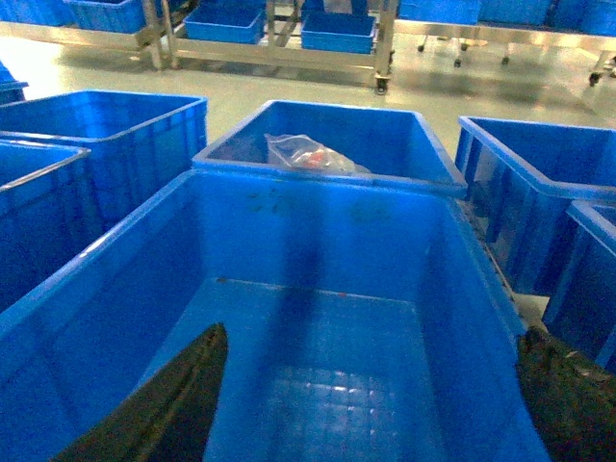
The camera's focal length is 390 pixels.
- Quick check: how far is point (27, 148) from the crumpled plastic bag located at (308, 155)? Reply in plain English.
- Straight-line distance, point (27, 148) to the crumpled plastic bag located at (308, 155): 16 inches.
- How far from the camera would you say point (488, 326) is? Answer in a sentence.
- From the lens, point (488, 326) is about 11 inches away.
- Work out how far the crumpled plastic bag located at (308, 155) is from the camera's viewpoint. Answer in a sentence.
- From where the picture was taken, the crumpled plastic bag located at (308, 155) is about 26 inches away.
- Could you estimate how far point (401, 152) is from the camera? Answer in a sentence.
- The estimated depth of point (401, 152) from the camera is 35 inches.
- What's the range from the camera to point (221, 251)? Answer in a sentence.
- The image puts point (221, 251) at a depth of 20 inches.
- Find the distance between point (27, 148) and the camera. Answer in a sentence.
- The z-distance from the camera to point (27, 148) is 20 inches.
- Quick one: depth of point (585, 212)? Answer in a sentence.
- Point (585, 212) sits 17 inches from the camera.
- From the camera's point of view, which is nearer: point (48, 398) or point (333, 242)? Answer in a sentence.
- In the depth comparison of point (48, 398) and point (333, 242), the closer one is point (48, 398).
